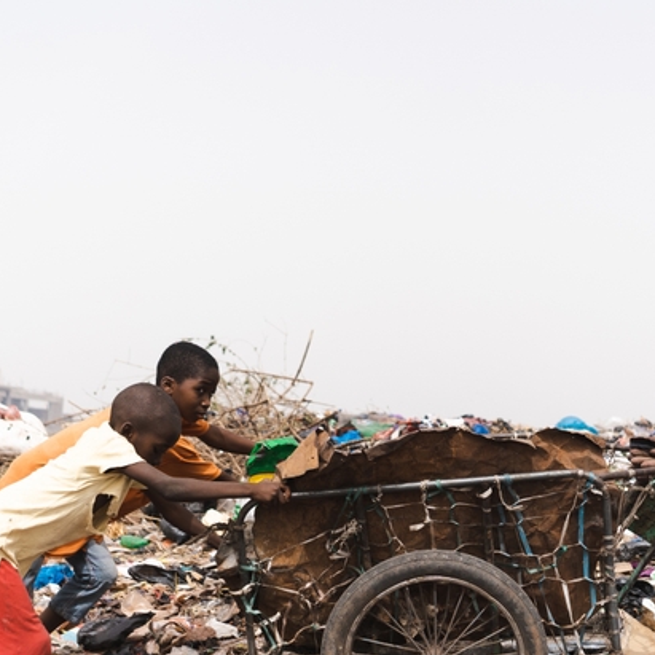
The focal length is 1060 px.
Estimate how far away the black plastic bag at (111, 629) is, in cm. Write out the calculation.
Edge pixels: (77, 640), (153, 614)
True size ~ 40.7 cm
Size in the image = sqrt((153 - 77)**2 + (640 - 614)**2) = 80 px
Distance = focal length * true size / size in the image = 1060 * 40.7 / 80 = 539.3 cm
